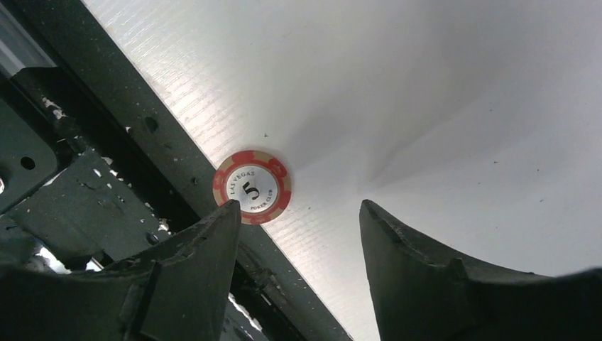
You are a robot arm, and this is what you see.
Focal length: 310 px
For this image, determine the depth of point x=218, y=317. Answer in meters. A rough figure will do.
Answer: 0.11 m
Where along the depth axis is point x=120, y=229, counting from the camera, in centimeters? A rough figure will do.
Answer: 16 cm
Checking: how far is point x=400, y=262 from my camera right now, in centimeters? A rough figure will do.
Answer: 9 cm
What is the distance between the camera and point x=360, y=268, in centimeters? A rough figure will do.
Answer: 18 cm
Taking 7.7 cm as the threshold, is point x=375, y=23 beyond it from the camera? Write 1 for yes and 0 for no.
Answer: 1
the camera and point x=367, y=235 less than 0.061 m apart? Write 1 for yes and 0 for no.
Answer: 0
